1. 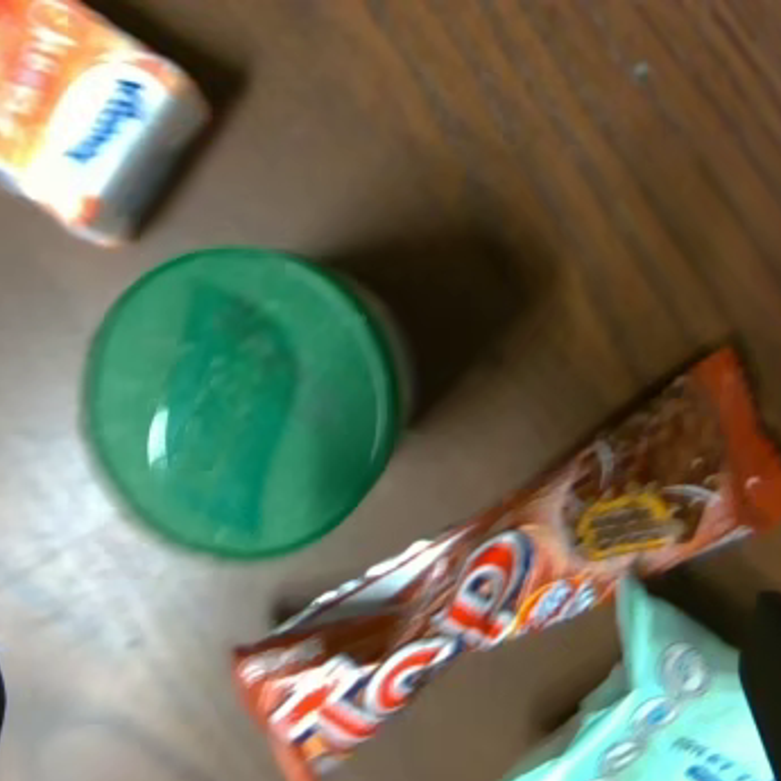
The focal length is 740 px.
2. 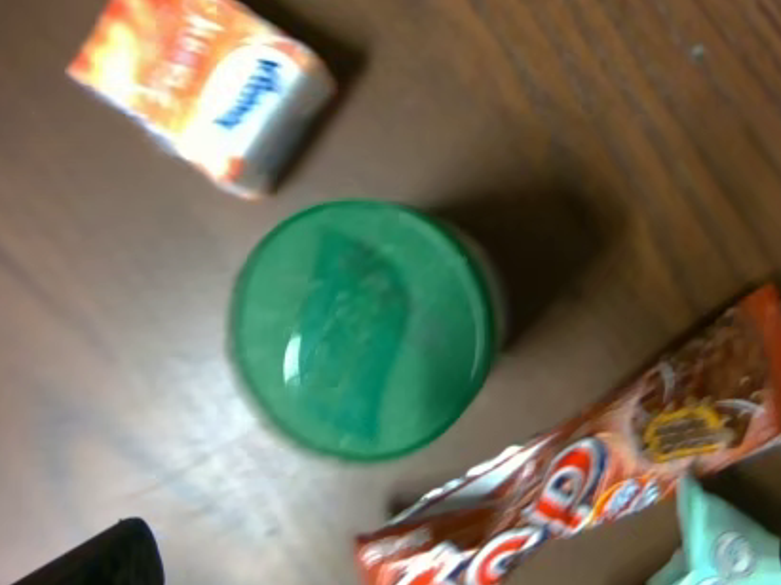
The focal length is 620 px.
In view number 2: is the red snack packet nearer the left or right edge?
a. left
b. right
b. right

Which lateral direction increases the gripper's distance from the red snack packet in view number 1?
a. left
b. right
a. left

